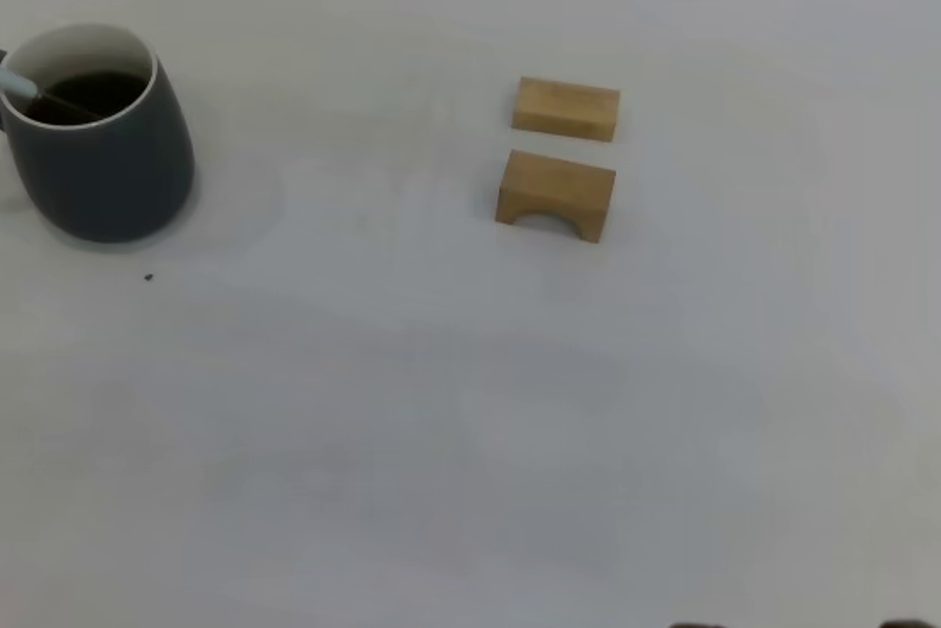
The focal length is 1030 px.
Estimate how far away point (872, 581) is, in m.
0.48
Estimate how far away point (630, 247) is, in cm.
57.8
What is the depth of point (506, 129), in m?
0.62
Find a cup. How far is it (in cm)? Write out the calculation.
Location: (97, 161)
Opposite edges: (17, 168), (171, 91)
Size in pixels = √((171 − 17)² + (168 − 91)²) = 172 px
Actual size ≈ 8.8 cm
Distance from the camera = focal length × actual size ÷ size in pixels = 1030 × 8.8 ÷ 172 = 52.7 cm
